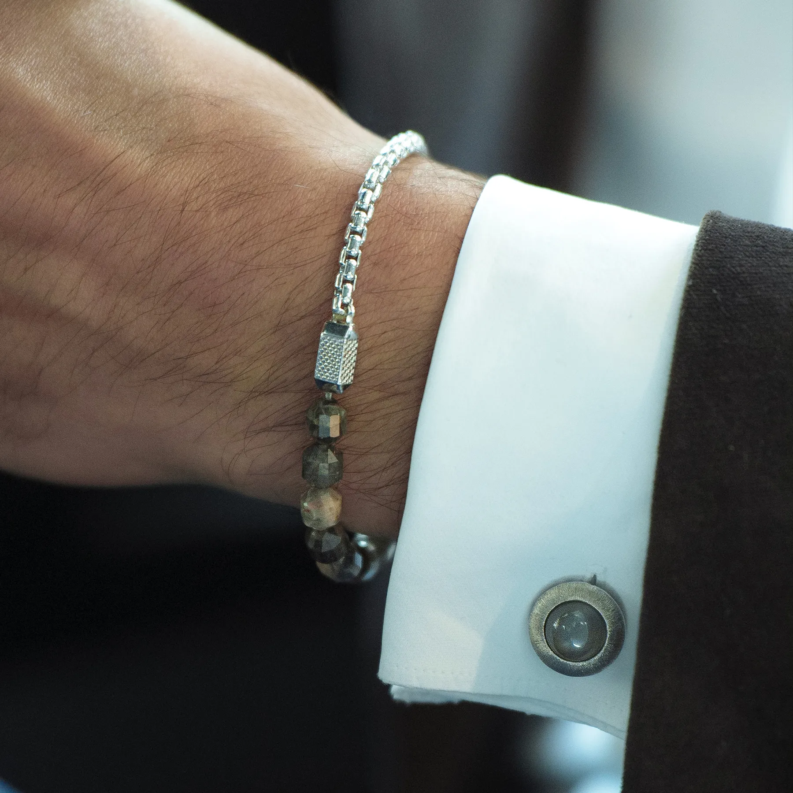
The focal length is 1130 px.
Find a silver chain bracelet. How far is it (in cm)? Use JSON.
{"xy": [331, 381], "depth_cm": 21.1}
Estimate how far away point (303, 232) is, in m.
0.22
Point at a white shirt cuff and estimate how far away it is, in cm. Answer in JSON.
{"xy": [535, 450], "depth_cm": 20.0}
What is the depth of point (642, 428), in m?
0.20
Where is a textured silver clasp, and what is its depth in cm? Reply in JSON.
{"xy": [336, 357], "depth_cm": 21.0}
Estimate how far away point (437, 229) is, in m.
0.22
